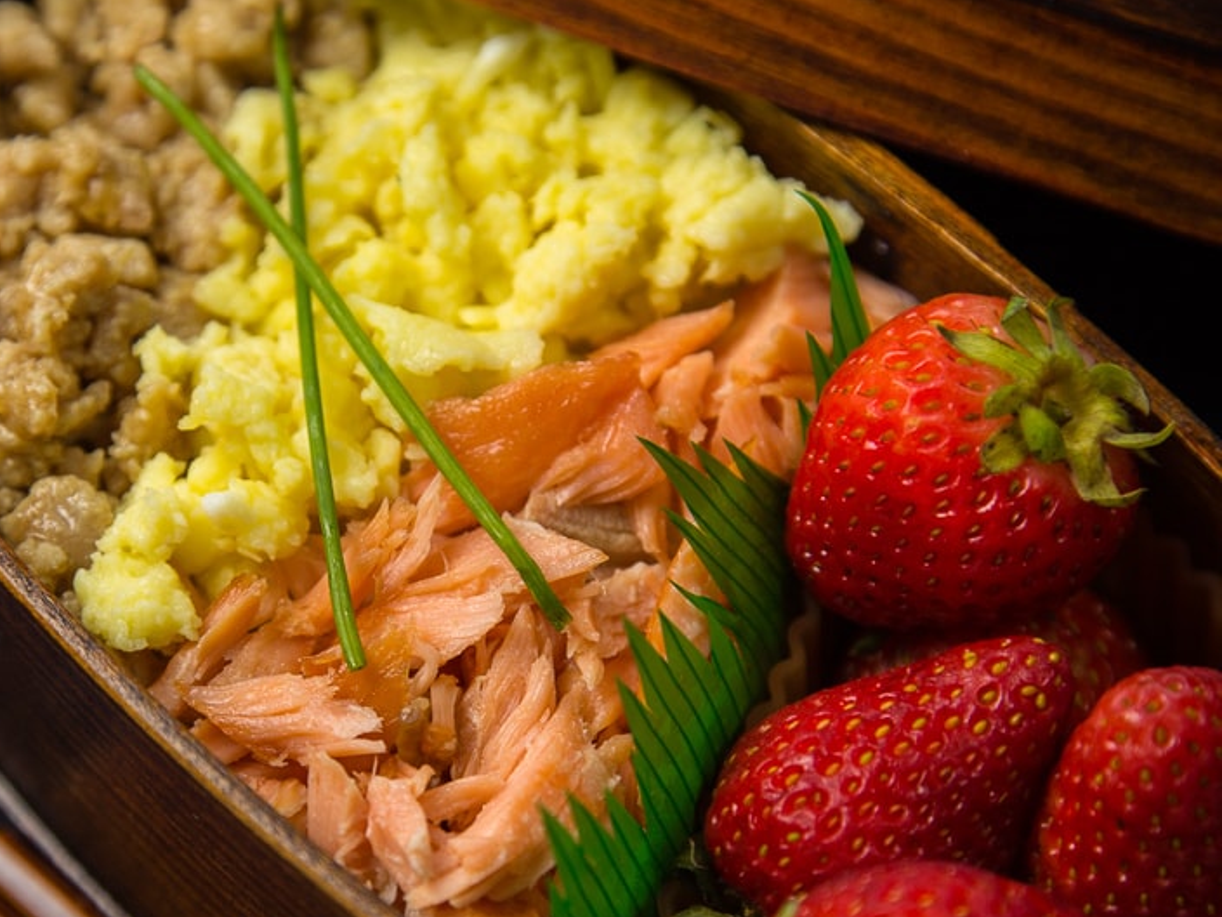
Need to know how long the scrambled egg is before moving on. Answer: approx. 90 mm
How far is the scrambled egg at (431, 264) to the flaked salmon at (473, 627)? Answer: approx. 49 mm
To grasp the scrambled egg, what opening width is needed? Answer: approx. 44 mm
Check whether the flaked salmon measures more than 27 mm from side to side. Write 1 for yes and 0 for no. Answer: 1
